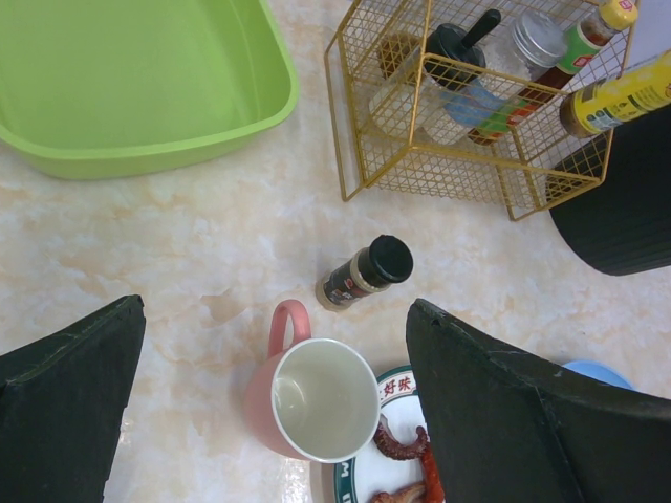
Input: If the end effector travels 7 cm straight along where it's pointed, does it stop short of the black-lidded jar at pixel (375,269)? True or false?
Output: True.
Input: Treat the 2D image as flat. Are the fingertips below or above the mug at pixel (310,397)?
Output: Above.
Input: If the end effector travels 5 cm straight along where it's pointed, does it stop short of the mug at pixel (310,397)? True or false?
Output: True.
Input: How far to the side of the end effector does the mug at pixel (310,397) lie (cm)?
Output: right: 3.4
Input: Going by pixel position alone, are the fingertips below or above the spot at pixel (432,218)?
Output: Below.
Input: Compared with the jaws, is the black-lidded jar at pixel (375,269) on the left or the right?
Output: right
